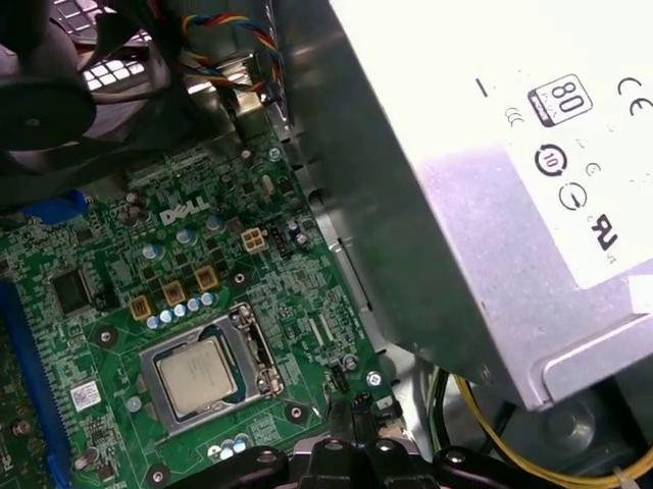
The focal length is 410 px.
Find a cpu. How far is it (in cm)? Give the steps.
Location: (197, 372)
Endpoints: (165, 388), (227, 363)
Span in the image = sqrt((227 - 165)^2 + (388 - 363)^2) = 67 px
True span: about 3.3 cm
Distance = focal length * true span / span in the image = 410 * 3.3 / 67 = 20.2 cm
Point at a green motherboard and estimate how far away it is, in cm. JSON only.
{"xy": [194, 266], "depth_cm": 21.6}
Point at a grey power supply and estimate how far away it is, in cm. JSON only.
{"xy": [480, 194], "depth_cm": 7.9}
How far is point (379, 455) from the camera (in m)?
0.103
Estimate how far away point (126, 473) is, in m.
0.200
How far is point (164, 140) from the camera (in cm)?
16.6
